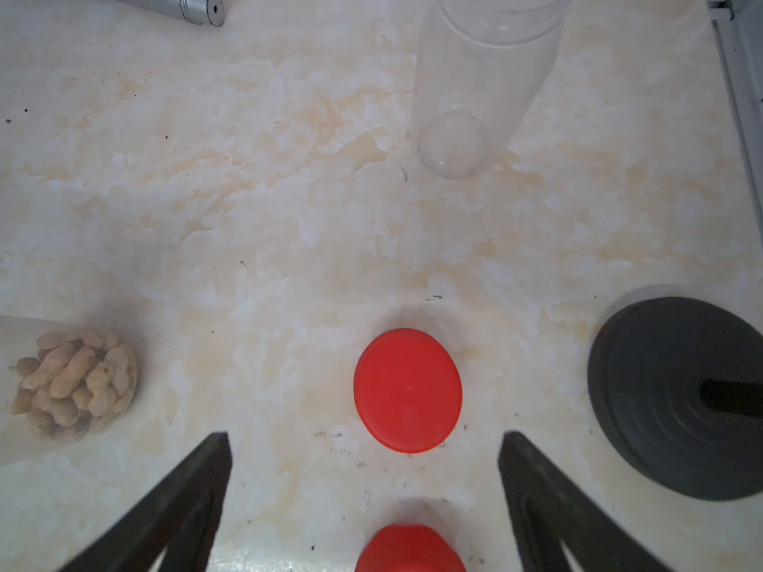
1. Up or down, in the image from the gripper's camera, to point the fingers at the emptied jar located at (x=487, y=42)?
Up.
2. which way to nudge the arm for the emptied jar located at (x=487, y=42), left or right
Right.
3. How far does the hand need to go straight ahead to be even with the red lid located at (x=408, y=380)?
About 8.7cm.
4. Tell me the sideways distance I'd have to cover to line up with the red lid located at (x=408, y=380).
Right 2.6cm.
5. Camera distance of the emptied jar located at (x=487, y=42)?
About 14.3cm.
